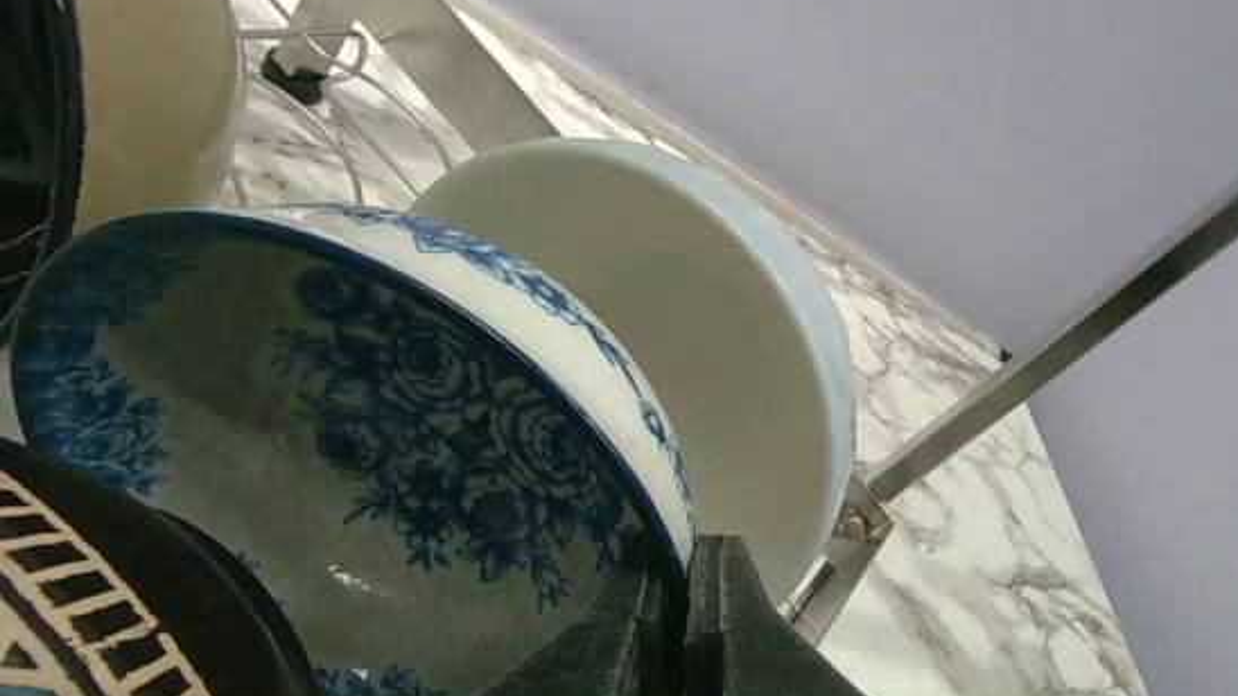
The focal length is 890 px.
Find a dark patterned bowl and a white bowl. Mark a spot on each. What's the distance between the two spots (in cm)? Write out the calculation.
Dark patterned bowl: pixel (118, 613), depth ~ 8.2 cm
White bowl: pixel (690, 270), depth ~ 17.5 cm
Difference in the image plane ~ 7.0 cm
Depth difference = 17.5 - 8.2 = 9.3 cm
Distance = sqrt(difference in the image plane**2 + depth difference**2) = sqrt(7.0**2 + 9.3**2) = 11.6 cm
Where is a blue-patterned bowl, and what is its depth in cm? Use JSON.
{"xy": [353, 389], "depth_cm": 16.8}
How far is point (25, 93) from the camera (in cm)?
15.7
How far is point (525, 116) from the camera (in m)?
0.29
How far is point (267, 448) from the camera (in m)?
0.17
